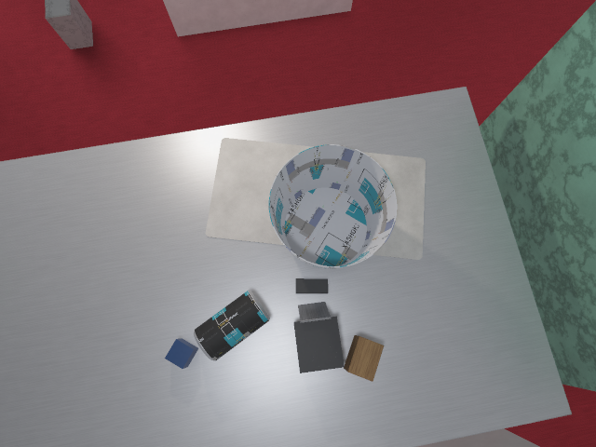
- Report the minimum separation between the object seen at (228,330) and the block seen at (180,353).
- 1.6 centimeters
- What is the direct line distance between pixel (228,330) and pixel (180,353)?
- 9.9 centimeters
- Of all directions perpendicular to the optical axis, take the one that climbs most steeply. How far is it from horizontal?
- 14°
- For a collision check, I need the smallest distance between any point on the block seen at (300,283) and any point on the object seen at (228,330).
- 6.2 centimeters
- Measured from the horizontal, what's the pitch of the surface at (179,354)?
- 0°
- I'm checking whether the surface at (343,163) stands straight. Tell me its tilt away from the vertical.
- 7°
